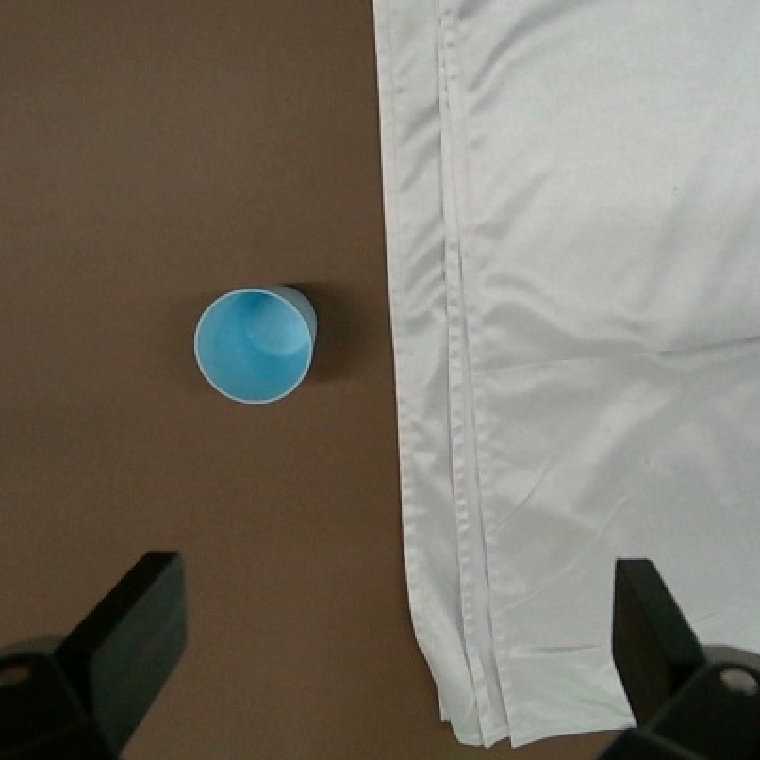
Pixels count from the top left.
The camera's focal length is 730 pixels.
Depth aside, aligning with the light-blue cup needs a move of 5 inches left and 0 inches up.
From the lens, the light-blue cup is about 22 inches away.
